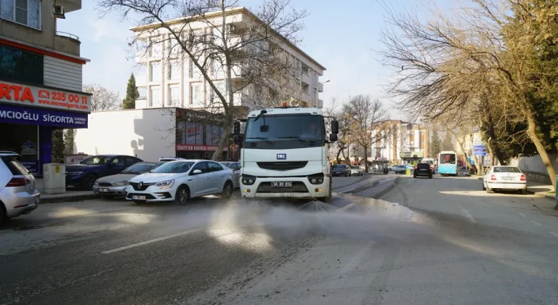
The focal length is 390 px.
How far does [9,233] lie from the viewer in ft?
24.4

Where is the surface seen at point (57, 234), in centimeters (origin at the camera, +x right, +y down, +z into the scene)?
(-418, 155, 736)

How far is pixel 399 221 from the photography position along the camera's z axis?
902cm

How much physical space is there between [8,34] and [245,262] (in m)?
18.4

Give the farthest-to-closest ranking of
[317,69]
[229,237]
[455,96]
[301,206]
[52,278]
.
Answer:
[317,69] > [455,96] > [301,206] > [229,237] > [52,278]

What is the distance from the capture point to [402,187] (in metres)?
22.1

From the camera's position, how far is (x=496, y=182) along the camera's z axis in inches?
723

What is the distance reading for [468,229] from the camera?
8.29 meters

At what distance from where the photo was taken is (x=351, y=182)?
27266 mm

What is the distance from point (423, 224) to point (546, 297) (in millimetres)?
4600

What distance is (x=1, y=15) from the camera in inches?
695

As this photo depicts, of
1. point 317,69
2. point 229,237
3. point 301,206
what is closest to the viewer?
point 229,237

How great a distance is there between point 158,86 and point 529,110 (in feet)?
134

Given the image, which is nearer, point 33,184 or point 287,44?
point 33,184

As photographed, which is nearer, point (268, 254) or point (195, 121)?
point (268, 254)

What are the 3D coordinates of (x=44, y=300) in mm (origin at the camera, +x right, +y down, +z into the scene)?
(-2389, 1507, 3982)

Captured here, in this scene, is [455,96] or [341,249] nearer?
[341,249]

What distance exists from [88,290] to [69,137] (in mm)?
51329

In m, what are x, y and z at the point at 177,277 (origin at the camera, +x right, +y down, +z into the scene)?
(-1.23, 1.52, 4.75)

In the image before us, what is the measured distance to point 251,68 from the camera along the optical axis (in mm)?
24203

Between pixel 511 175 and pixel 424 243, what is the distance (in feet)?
46.1

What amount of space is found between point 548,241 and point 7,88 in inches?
795

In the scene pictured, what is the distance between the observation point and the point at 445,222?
9125 mm
